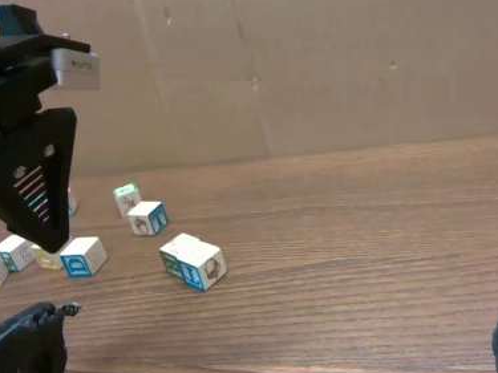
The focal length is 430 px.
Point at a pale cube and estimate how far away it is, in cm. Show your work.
Position in the image: (15, 250)
Edges: (5, 239), (27, 265)
Apparent size = √((27 − 5)² + (265 − 239)²) = 34 px
Actual size ≈ 3.9 cm
Depth = focal length × actual size / apparent size = 430 × 3.9 / 34 = 49.3 cm
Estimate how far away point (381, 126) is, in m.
0.611
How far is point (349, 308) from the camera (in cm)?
34.9
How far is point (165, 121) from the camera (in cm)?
66.4
